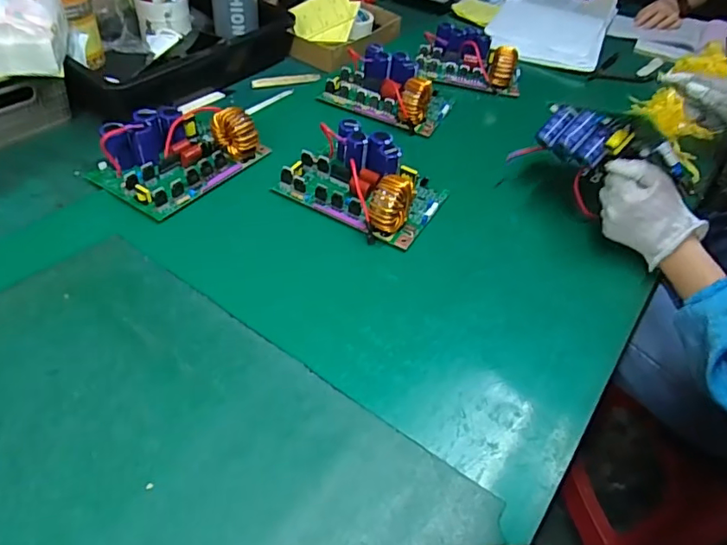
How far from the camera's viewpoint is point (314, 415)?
0.453 metres

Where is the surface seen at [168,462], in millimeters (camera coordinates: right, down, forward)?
(-157, 153, 417)

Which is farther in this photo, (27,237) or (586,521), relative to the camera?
(586,521)

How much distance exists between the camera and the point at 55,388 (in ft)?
1.492

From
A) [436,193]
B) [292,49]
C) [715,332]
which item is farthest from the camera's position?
[292,49]

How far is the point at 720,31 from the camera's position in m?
1.074

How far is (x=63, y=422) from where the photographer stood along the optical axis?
1.425ft

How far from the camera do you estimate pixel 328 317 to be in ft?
1.744

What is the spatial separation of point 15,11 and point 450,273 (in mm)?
589

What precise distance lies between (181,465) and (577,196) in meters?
0.543

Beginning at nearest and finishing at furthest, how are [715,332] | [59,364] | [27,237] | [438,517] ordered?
[438,517] → [59,364] → [715,332] → [27,237]

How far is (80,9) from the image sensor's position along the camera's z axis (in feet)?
2.525

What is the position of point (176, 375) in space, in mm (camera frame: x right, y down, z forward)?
(-170, 94, 471)

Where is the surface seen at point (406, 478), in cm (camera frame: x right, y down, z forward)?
(3.6, 16.9, 42.4)

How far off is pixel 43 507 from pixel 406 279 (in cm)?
38.5

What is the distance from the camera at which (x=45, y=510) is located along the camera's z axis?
38.4cm

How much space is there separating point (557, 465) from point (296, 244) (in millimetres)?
352

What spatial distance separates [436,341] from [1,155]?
60.5 cm

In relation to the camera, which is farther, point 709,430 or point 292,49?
point 292,49

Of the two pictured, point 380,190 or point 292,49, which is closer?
point 380,190

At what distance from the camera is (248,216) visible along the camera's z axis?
62.9 centimetres

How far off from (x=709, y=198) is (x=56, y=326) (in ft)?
3.739

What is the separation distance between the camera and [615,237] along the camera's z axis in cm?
60.6
